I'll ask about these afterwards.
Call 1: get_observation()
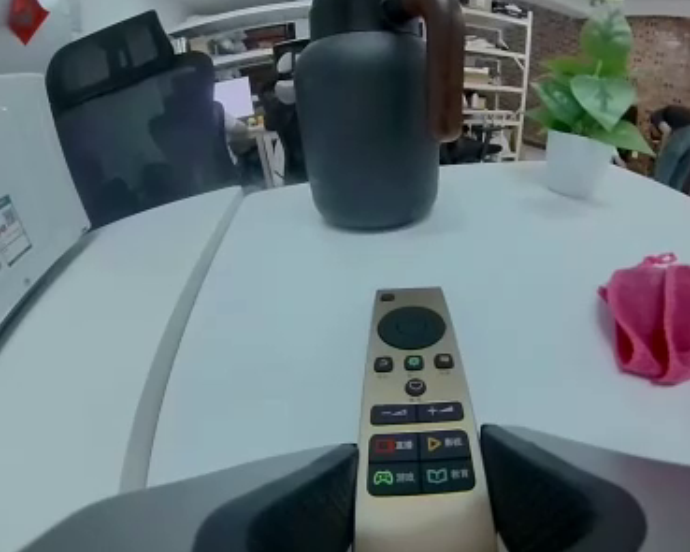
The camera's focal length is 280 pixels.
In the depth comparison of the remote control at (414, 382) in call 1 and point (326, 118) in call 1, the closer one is the remote control at (414, 382) in call 1.
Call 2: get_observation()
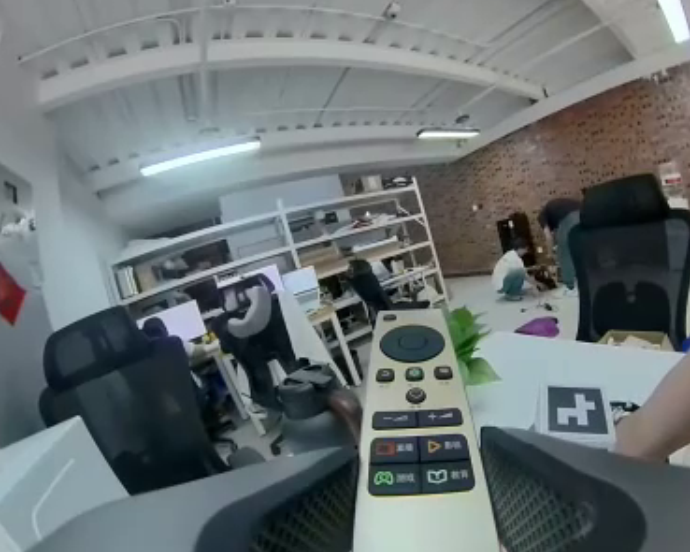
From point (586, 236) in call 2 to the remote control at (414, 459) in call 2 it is 125.2 centimetres.
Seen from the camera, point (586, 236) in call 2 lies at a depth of 88.0 centimetres.
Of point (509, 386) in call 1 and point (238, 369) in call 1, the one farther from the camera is point (238, 369) in call 1.
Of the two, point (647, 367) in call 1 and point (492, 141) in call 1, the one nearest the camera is point (647, 367) in call 1.
